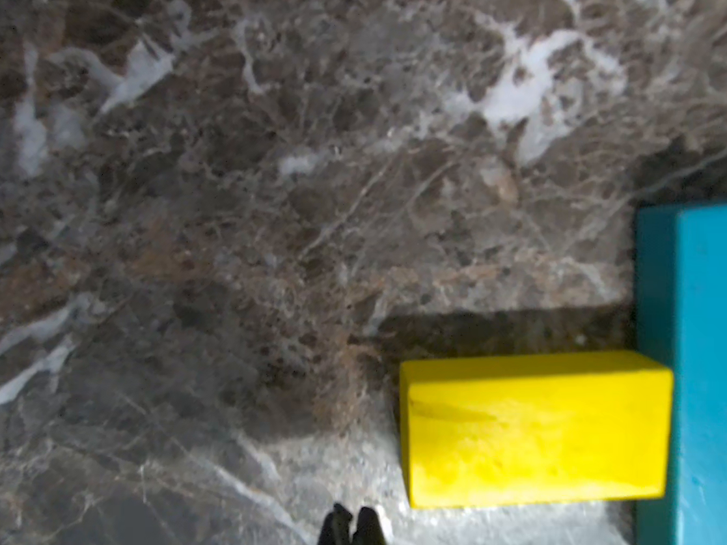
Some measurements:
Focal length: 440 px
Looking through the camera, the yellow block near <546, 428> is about 10.0 cm away.
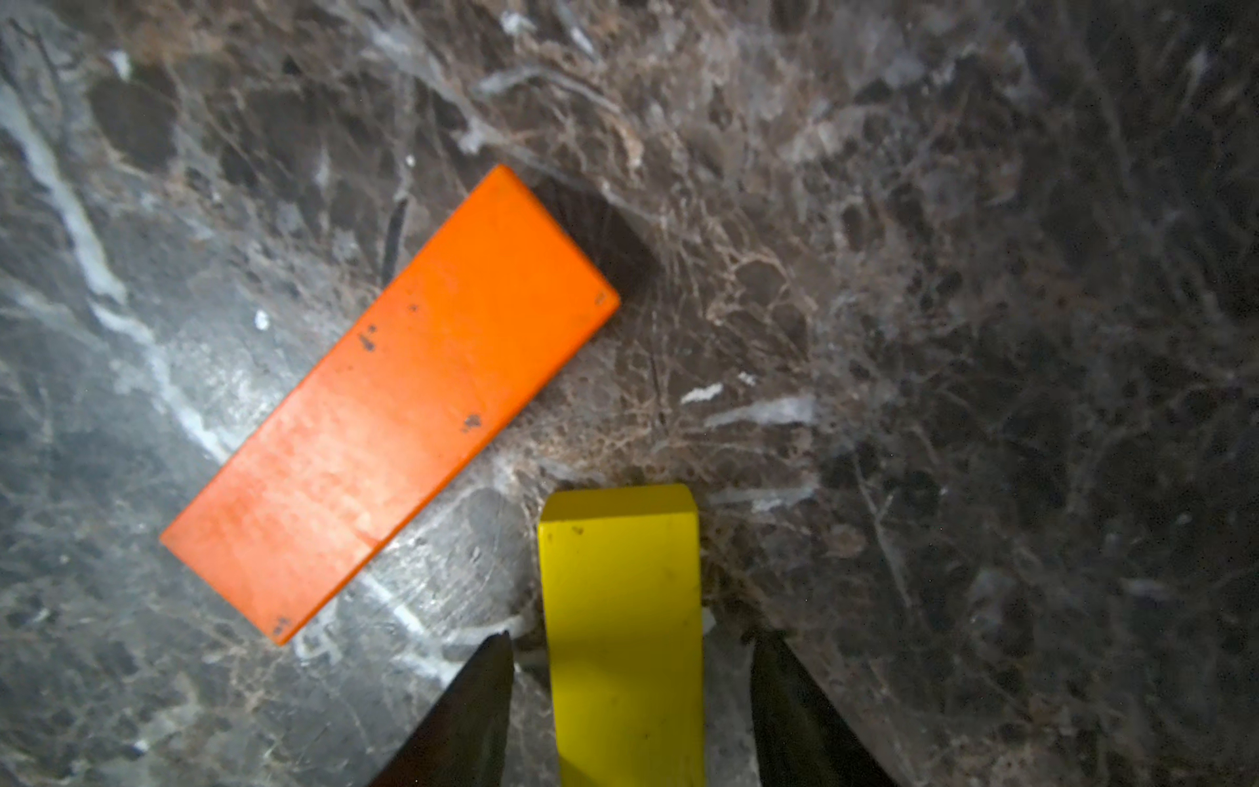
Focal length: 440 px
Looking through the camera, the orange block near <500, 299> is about 7.4 cm away.
